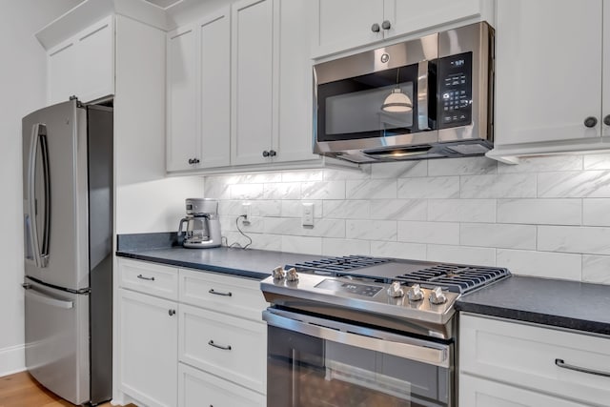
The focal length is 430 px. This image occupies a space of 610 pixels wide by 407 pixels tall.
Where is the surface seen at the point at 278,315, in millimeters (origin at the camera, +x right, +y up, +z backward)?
(-101, -432, -1648)

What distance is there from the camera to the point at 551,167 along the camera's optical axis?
5.58 ft

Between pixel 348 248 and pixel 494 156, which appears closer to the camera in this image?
pixel 494 156

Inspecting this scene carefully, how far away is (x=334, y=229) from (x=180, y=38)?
155cm

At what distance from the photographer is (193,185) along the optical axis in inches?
117

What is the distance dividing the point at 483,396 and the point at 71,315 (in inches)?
90.1

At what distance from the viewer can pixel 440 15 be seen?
159 centimetres

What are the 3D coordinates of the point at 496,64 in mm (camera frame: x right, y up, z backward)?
(677, 493, -1521)

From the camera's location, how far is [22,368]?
3.13 m

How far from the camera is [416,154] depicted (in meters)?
1.91

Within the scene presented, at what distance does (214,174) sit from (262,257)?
0.69 m

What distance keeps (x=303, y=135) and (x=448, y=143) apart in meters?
0.74

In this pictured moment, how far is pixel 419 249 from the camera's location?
204cm

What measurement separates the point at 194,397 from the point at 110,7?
2271mm

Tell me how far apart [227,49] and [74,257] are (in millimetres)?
1488

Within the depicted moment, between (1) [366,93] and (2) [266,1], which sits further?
(2) [266,1]

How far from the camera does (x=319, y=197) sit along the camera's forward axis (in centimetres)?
241

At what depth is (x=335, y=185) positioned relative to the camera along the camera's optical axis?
234 centimetres

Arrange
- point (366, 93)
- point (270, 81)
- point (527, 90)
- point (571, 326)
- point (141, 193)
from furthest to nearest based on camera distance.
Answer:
point (141, 193) → point (270, 81) → point (366, 93) → point (527, 90) → point (571, 326)

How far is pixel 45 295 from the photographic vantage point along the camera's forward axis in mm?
2744

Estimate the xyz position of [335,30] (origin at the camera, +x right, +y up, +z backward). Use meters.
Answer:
(0.13, 0.76, -1.89)

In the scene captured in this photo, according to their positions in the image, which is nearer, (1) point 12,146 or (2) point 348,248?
(2) point 348,248

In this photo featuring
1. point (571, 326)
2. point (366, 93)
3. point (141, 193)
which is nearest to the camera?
point (571, 326)
